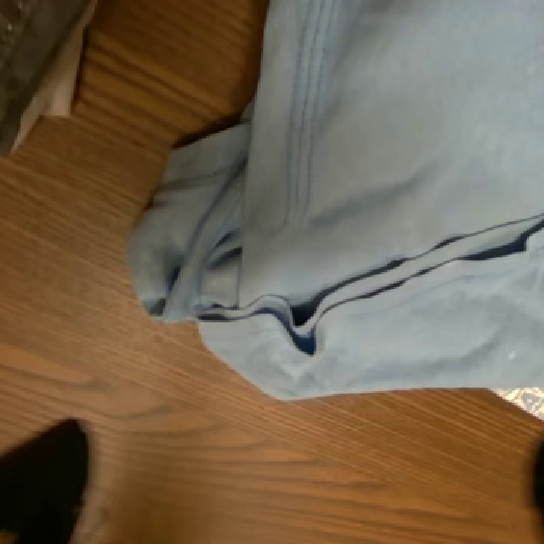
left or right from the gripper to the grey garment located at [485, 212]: right
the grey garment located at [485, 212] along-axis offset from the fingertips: 13 cm
